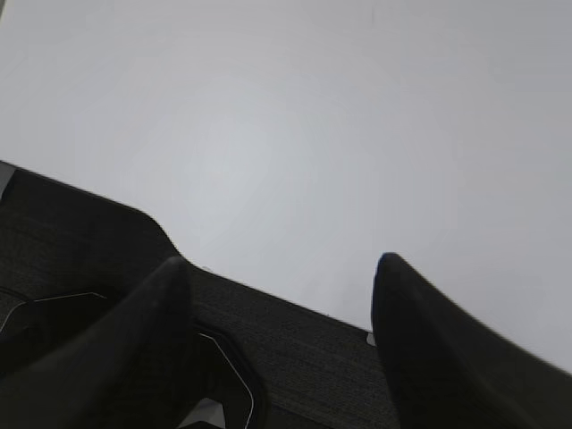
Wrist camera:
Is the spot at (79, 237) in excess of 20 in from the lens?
yep
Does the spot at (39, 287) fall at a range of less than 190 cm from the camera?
yep
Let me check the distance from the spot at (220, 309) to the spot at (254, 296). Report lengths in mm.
81 mm
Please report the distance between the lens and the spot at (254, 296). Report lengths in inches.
39.0 in
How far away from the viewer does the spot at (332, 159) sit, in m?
0.325 m
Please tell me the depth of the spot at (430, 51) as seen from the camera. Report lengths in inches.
13.7 in
